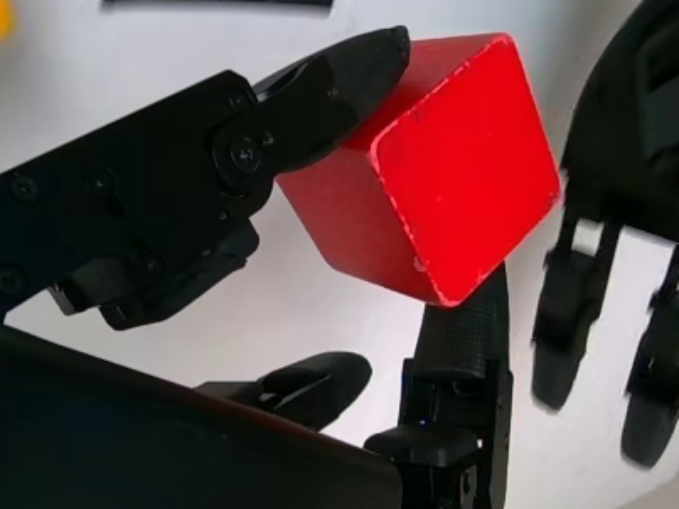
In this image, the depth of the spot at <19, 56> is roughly 21 centimeters.
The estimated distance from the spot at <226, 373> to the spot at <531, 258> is 21 centimeters.
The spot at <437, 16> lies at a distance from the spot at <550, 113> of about 11 centimeters.
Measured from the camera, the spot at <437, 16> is 29 centimeters away.
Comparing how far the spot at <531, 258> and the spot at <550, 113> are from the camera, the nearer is the spot at <550, 113>.
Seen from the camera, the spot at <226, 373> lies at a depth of 33 centimeters.
